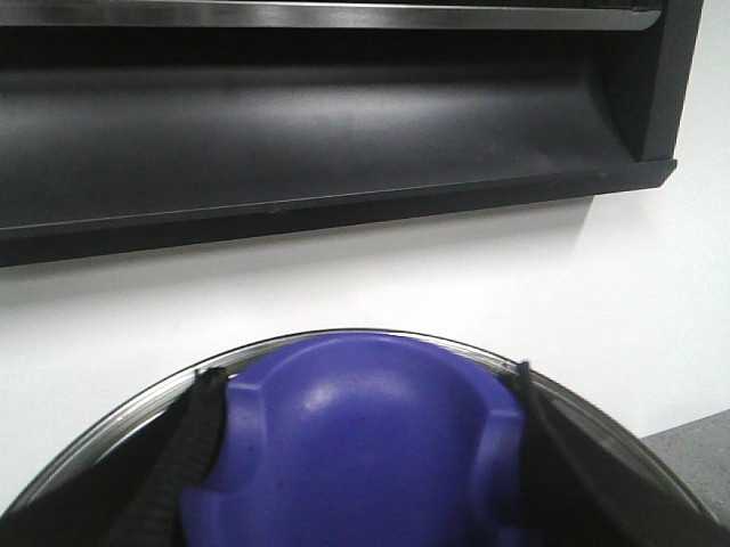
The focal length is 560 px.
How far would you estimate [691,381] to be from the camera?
62.7 centimetres

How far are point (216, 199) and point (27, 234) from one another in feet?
0.314

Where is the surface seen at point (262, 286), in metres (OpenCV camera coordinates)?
(-0.077, 0.028, 0.416)

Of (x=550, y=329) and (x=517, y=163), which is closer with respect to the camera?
(x=517, y=163)

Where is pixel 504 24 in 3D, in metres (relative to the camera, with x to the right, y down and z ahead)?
(0.089, -0.144, 0.363)

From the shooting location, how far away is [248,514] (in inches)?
3.23

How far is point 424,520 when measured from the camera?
0.294 feet

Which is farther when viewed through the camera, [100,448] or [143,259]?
[143,259]

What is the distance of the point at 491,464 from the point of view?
0.090m

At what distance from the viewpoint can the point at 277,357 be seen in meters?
0.101

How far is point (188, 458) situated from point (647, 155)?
0.431 m

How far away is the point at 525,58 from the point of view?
42.5 cm

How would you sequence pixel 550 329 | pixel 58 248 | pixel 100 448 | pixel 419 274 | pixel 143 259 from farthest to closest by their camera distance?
1. pixel 550 329
2. pixel 419 274
3. pixel 143 259
4. pixel 58 248
5. pixel 100 448

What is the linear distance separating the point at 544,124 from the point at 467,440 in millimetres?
373

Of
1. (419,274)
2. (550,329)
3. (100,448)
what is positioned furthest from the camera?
(550,329)

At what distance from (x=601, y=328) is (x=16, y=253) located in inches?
19.49

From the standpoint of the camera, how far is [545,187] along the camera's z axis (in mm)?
407

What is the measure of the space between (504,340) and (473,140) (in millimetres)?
204

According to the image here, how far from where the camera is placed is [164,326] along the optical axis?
0.396m

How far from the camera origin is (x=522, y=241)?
49.2 cm

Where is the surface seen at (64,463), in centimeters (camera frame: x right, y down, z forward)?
(-7.7, 5.5, 14.4)

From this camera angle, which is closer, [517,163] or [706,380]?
[517,163]

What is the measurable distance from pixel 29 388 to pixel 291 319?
17.9 centimetres
